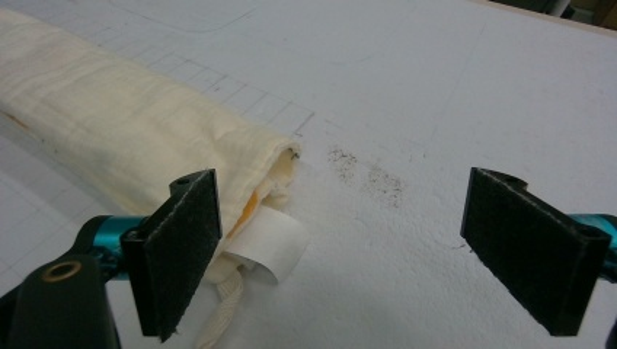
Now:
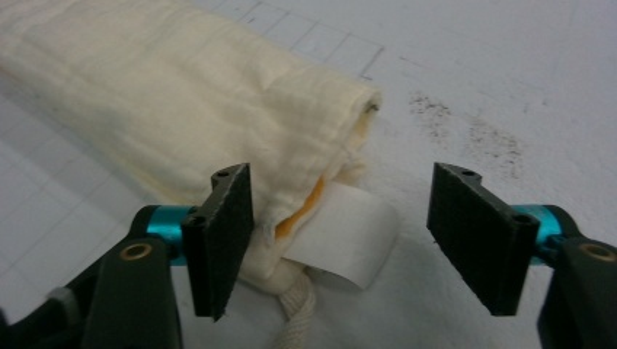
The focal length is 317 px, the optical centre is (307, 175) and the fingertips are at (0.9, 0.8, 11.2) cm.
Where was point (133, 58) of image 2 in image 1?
[122, 118]
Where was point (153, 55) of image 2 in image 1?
[138, 116]
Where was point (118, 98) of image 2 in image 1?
[108, 142]
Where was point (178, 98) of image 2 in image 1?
[154, 145]
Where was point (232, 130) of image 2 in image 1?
[189, 164]
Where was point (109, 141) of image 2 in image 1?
[98, 173]
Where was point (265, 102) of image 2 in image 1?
[216, 148]
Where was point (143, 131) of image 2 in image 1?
[123, 164]
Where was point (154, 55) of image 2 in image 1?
[139, 116]
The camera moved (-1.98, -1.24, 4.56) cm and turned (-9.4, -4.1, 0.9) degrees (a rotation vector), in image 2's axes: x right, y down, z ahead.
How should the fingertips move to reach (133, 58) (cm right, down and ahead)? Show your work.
In image 1: (122, 118)
Lens distortion: small, but the point shifts too little to triangulate reliably
Depth by eye ≈ 13.5 cm
Right of the camera = (x - centre x) · depth / focal length = (133 - 307) · 13.5 / 317 = -7.4 cm
Down from the camera = (y - centre y) · depth / focal length = (58 - 175) · 13.5 / 317 = -5.0 cm
From the fingertips = (right, down, depth) - fingertips = (-7.4, -5.0, 13.5) - (0.9, 0.8, 11.2) = (-8.3, -5.8, 2.3) cm
Is that point where the fingertips would close? no
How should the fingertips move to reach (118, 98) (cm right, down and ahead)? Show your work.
In image 1: (108, 142)
Lens distortion: small
Corrected for the turn = (108, 142) rotated by (9.4, 4.1, -0.9) degrees = (132, 94)
Parallax in x = 132 - 118 = 14 px
Pixels from centre = 132 - 307 = -175 px
Depth = (focal length · move right - pixels from centre · move ahead) / parallax = (317 · (-1.98) - (-175) · 4.56) / 14 = (-627.66 - (-798)) / 14 = 170.34 / 14 = 12.2 cm
Right of the camera = (x - centre x) · depth / focal length = (118 - 307) · 12.2 / 317 = -7.3 cm
Down from the camera = (y - centre y) · depth / focal length = (98 - 175) · 12.2 / 317 = -3.0 cm
From the fingertips = (right, down, depth) - fingertips = (-7.3, -3.0, 12.2) - (0.9, 0.8, 11.2) = (-8.2, -3.8, 1.0) cm
Is that point where the fingertips would close? no
